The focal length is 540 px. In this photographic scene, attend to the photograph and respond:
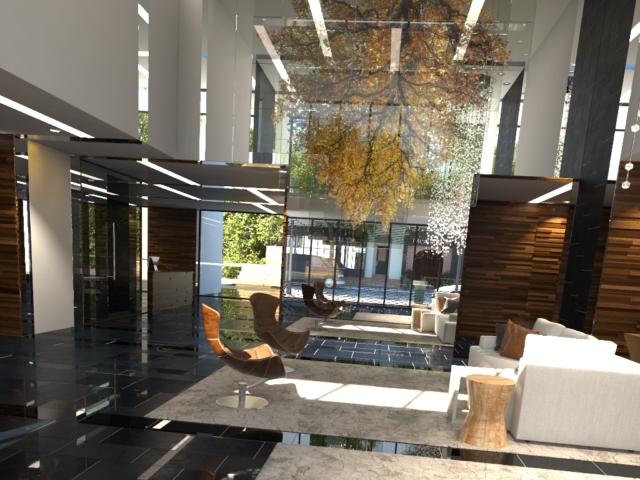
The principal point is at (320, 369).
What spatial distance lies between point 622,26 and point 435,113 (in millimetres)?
2530

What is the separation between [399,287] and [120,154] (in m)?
4.82

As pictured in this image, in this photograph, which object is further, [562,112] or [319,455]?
[562,112]

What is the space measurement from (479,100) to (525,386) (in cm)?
457

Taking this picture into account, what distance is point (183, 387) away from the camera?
18.2 feet

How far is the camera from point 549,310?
1110 cm

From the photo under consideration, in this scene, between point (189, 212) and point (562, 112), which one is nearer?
point (562, 112)

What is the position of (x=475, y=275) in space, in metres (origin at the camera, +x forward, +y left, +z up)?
(11.12, -3.20, 1.94)

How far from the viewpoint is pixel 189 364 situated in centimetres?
670

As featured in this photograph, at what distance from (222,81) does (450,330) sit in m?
5.19

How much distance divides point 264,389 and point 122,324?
17.5 feet

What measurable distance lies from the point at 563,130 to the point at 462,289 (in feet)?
12.8

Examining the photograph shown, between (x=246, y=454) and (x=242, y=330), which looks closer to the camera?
(x=246, y=454)

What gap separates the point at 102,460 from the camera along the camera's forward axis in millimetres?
3481

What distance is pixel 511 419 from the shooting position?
4.58 meters

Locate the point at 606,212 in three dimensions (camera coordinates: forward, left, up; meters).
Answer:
(6.84, -3.64, 2.00)

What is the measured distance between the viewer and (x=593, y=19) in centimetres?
751

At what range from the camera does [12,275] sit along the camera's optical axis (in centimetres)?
773

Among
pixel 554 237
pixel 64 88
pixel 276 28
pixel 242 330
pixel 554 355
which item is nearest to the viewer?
pixel 554 355

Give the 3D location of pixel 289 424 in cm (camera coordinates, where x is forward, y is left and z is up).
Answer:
(450, 26, -46)

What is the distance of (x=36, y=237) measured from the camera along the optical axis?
8.06 meters

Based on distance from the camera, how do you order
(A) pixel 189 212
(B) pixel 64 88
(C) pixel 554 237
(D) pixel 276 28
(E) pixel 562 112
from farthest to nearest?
(A) pixel 189 212 → (C) pixel 554 237 → (E) pixel 562 112 → (D) pixel 276 28 → (B) pixel 64 88

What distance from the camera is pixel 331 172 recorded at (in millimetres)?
7411
